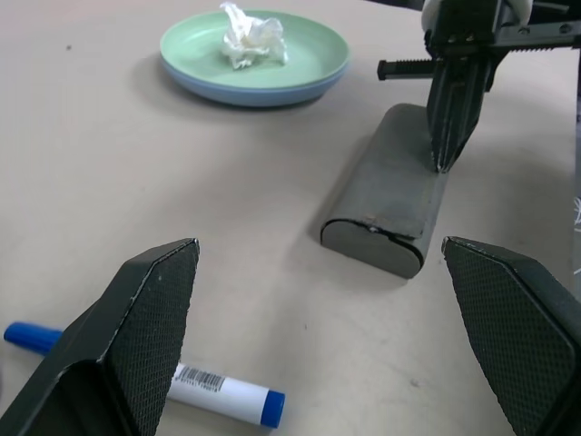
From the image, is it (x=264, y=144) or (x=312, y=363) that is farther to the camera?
(x=264, y=144)

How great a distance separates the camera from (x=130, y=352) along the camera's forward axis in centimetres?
6.2

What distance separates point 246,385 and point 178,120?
22.4cm

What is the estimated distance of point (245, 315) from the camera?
17.8cm

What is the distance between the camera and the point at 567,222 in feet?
0.789

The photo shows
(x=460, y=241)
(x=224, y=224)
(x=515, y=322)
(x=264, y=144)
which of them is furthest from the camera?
(x=264, y=144)

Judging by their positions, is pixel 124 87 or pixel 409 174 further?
pixel 124 87

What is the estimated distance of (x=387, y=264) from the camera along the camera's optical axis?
201 millimetres

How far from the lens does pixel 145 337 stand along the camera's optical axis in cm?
6.7

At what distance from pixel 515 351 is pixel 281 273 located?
13.9 centimetres

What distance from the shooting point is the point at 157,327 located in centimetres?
7.2

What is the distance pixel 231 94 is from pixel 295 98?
5.4 centimetres

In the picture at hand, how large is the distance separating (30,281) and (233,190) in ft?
0.411

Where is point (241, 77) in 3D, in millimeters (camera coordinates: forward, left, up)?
(336, 46, 135)

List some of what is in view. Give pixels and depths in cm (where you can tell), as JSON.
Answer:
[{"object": "light blue plate", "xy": [258, 92]}, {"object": "mint green plate", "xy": [299, 51], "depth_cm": 37.3}]

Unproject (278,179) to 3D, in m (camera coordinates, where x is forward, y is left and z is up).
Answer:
(0.254, 0.009, 0.029)

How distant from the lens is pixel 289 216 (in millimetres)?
231

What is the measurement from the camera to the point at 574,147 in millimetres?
307
